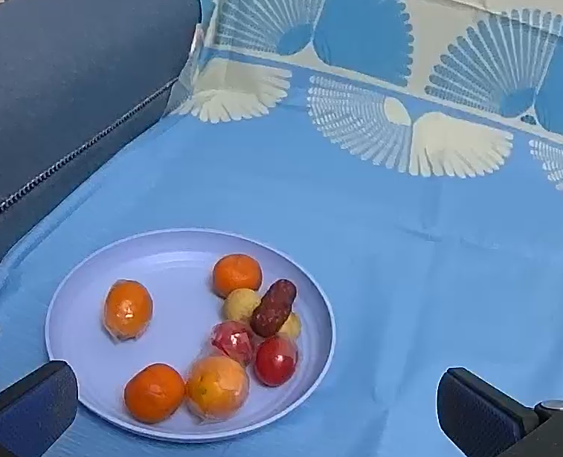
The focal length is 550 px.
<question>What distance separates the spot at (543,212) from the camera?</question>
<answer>Around 56.7 centimeters</answer>
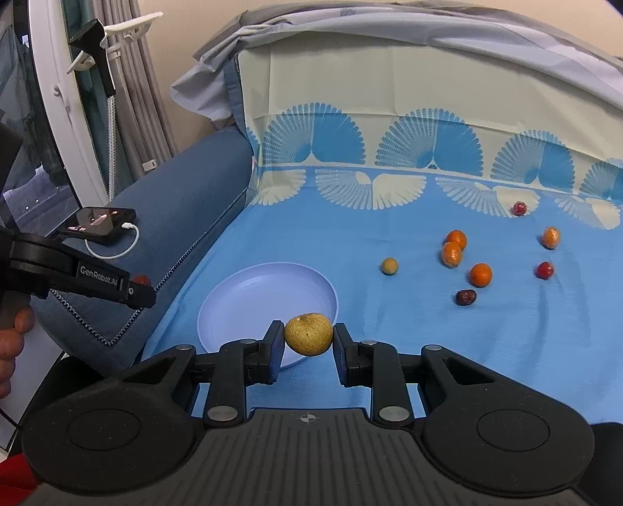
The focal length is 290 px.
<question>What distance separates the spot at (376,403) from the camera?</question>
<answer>Around 6.2 centimeters</answer>
